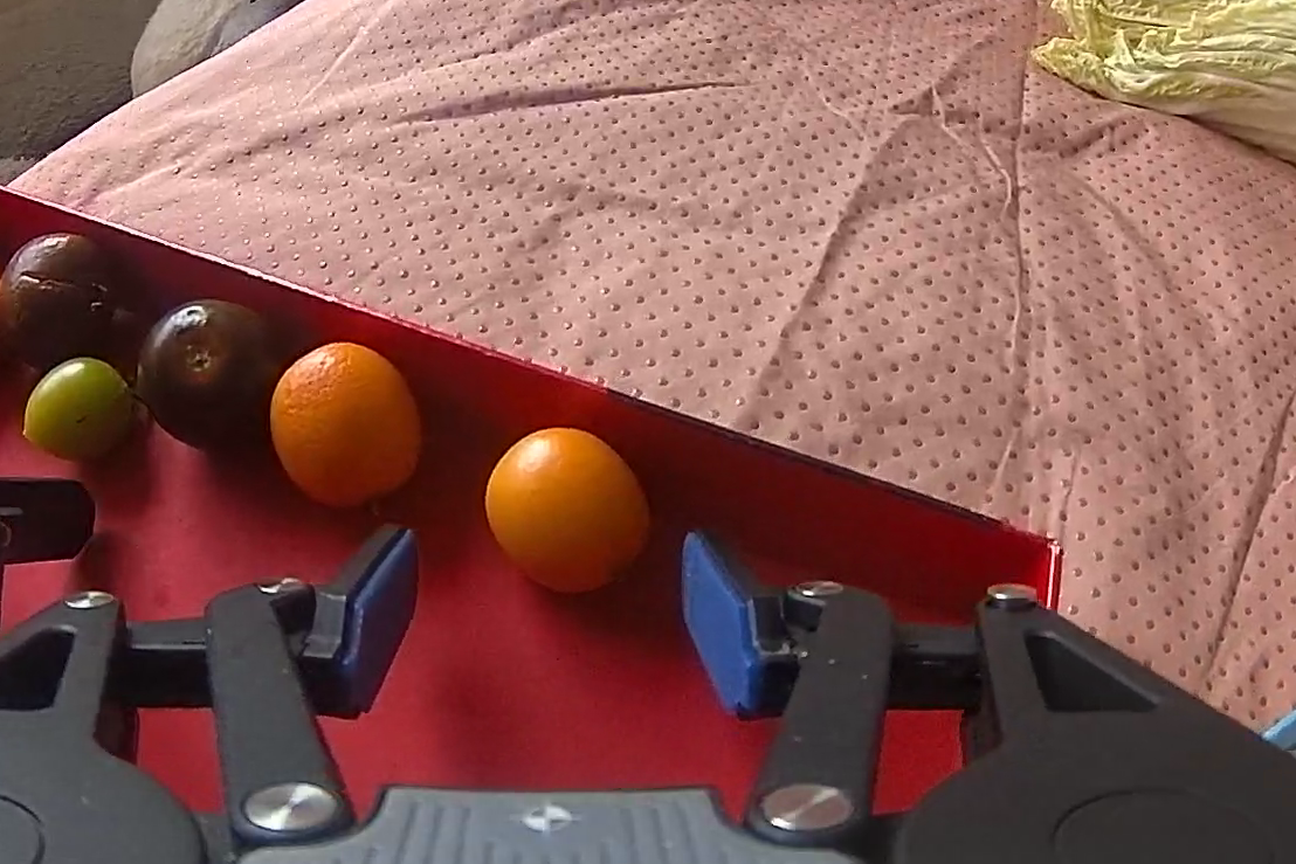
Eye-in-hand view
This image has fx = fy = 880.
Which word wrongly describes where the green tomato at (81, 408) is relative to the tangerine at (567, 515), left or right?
right
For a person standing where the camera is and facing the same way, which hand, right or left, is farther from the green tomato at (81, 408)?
right
